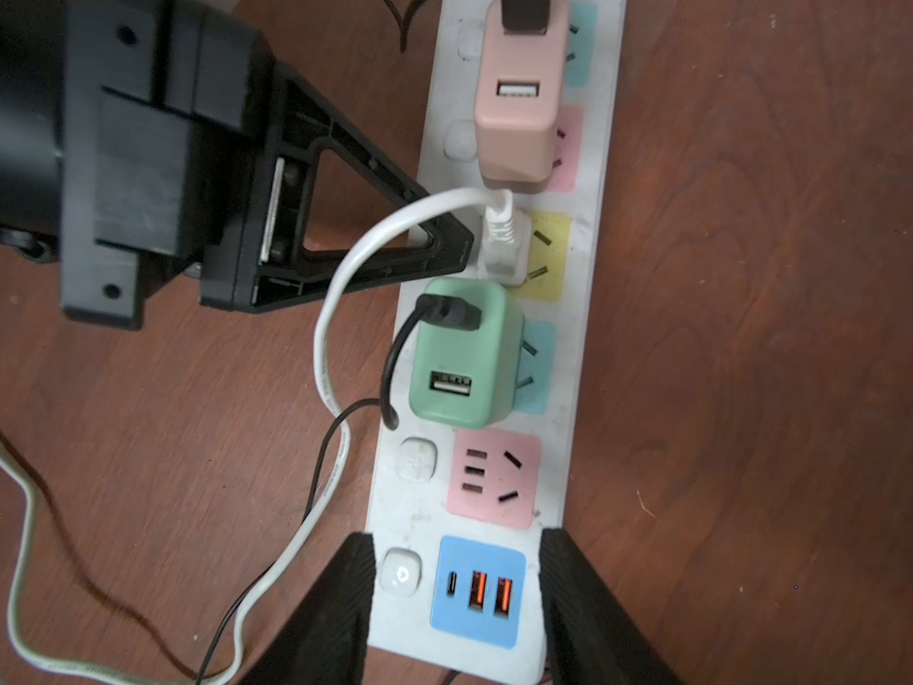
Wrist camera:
**Measured from the camera's view, what's the offset of the white plug near (506, 224) from the pink adapter near (521, 69) in left/right, up/down and forward/back? Report lengths in metres.**
left by 0.004 / down by 0.042 / forward by 0.005

**Toward the pink adapter near (521, 69), does the green adapter near (464, 362) need to move up or down in the image?**
up

**Would moving the gripper ahead by 0.06 m carry its fingertips past the green adapter near (464, 362)? True or false?**
True

